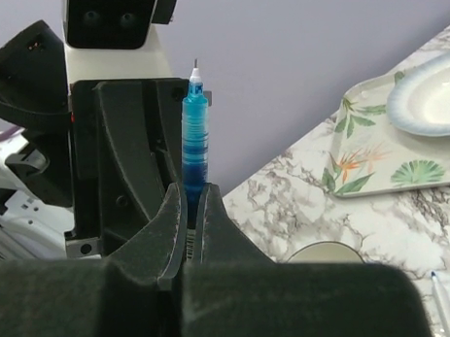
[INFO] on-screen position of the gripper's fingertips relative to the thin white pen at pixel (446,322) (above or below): above
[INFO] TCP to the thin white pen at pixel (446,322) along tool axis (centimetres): 2.6
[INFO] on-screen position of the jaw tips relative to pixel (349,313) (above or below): above
